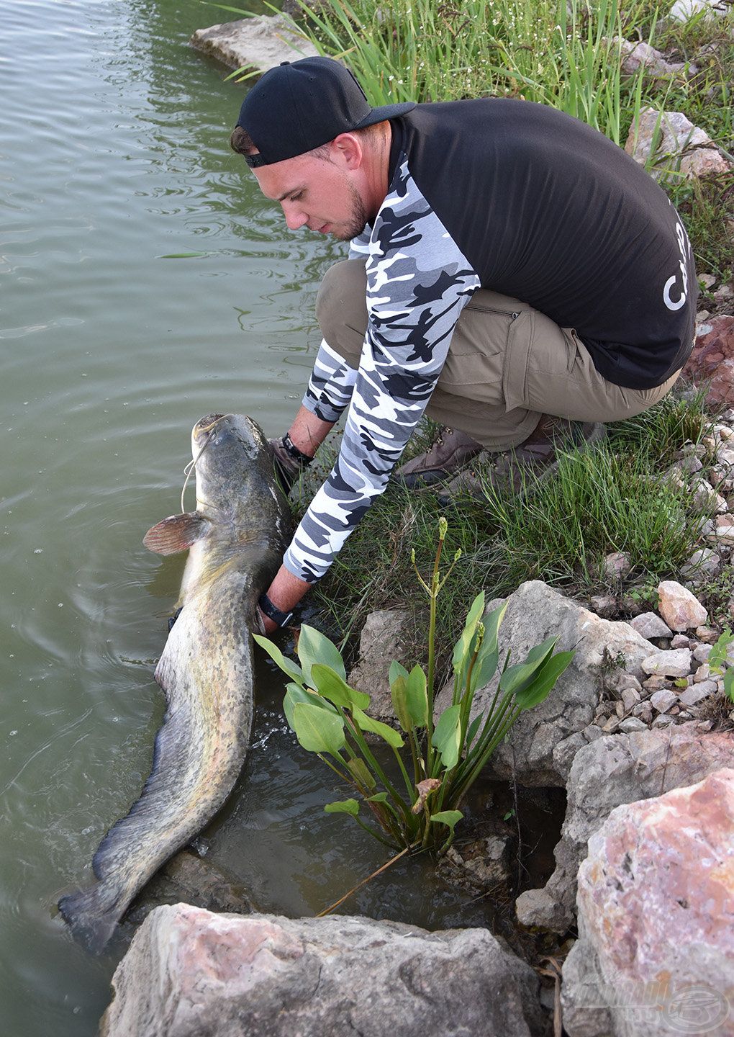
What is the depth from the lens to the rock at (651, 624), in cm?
283.4
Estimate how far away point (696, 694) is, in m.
2.512
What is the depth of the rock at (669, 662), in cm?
262.7
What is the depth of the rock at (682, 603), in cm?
284.6
